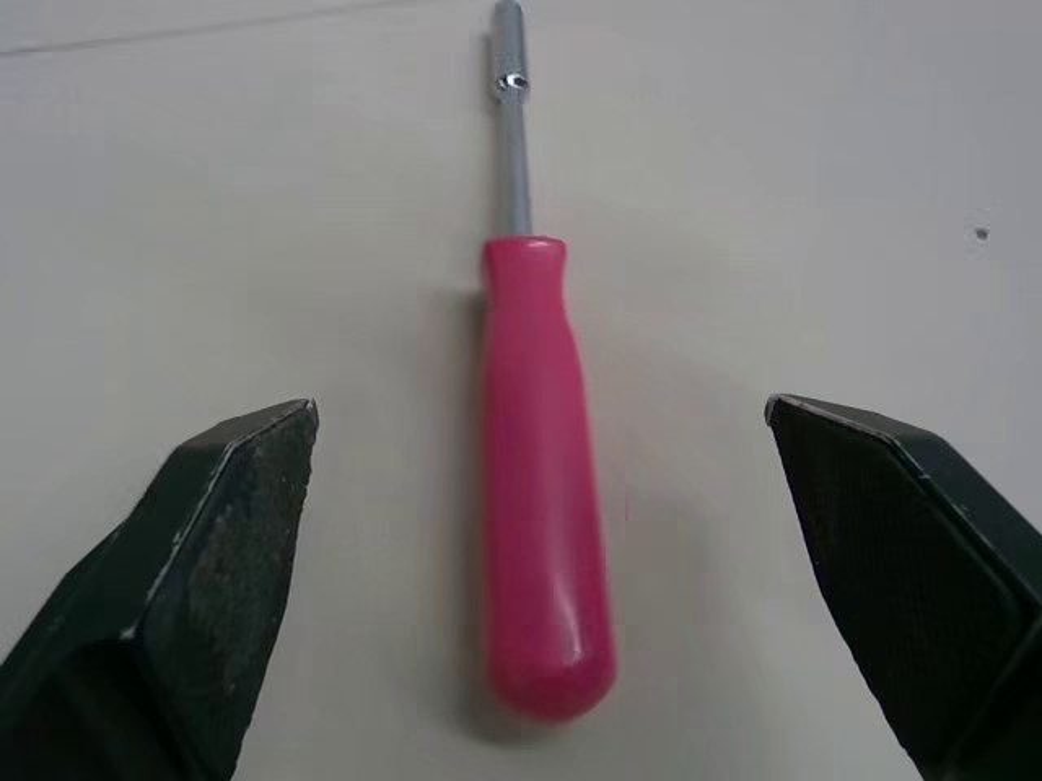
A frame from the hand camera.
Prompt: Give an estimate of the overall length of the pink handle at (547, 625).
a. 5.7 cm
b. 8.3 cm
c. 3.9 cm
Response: b.

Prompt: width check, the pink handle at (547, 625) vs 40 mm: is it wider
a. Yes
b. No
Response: b.

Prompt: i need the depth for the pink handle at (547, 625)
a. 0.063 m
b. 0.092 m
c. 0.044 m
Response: b.

